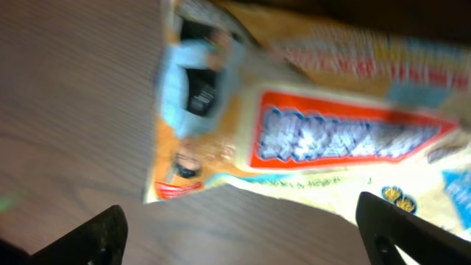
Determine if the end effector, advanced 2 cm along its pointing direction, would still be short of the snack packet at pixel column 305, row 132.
yes
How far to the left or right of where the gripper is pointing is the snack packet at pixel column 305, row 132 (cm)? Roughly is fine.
right by 4 cm
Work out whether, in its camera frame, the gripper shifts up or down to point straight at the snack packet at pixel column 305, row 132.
up
